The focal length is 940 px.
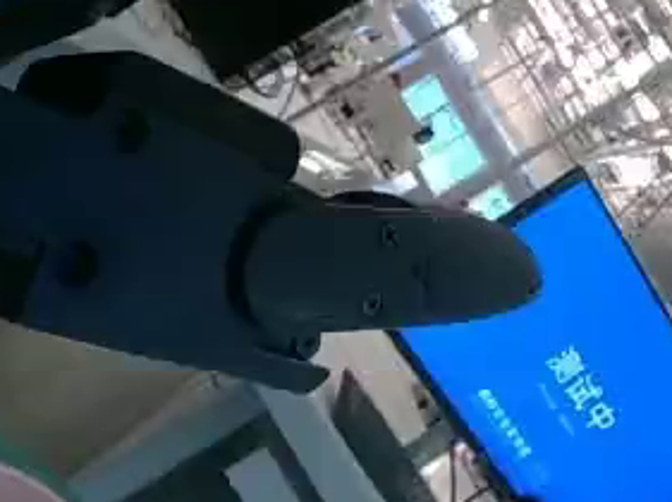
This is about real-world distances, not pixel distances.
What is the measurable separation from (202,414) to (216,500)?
0.105 meters

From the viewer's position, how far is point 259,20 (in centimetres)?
175.5

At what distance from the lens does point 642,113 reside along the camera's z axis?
5714 millimetres

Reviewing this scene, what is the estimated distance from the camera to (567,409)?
119.9 centimetres

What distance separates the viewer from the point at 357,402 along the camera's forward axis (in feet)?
4.099

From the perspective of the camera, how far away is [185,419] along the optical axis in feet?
3.923

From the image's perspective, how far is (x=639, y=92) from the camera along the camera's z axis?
222.84 inches

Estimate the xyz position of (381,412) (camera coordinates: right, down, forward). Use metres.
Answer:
(0.065, 0.216, 1.308)

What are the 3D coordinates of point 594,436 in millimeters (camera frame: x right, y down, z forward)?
(333, 239, 1205)

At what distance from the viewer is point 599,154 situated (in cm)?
575.7

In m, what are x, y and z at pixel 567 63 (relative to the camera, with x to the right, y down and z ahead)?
(1.420, -1.151, 5.568)

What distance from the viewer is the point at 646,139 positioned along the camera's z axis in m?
5.771

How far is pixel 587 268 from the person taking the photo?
3.850 ft

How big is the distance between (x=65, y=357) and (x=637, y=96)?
4.558m
